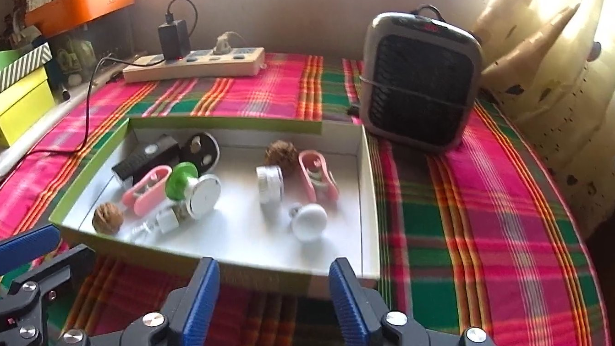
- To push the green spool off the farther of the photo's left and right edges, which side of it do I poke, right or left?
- left
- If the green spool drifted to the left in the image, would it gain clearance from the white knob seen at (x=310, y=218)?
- yes
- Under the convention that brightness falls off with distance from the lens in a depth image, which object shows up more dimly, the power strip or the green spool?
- the power strip
